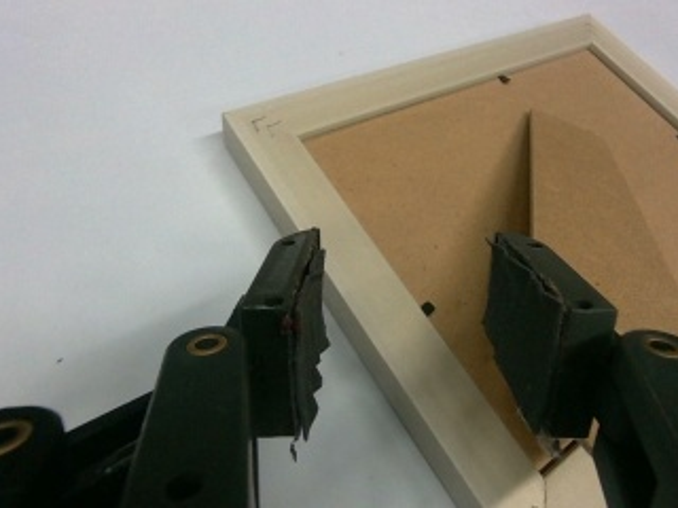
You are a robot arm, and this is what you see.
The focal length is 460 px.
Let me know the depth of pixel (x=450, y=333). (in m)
about 0.165 m
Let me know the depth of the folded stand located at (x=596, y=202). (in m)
about 0.177 m
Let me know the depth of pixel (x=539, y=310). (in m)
about 0.081 m
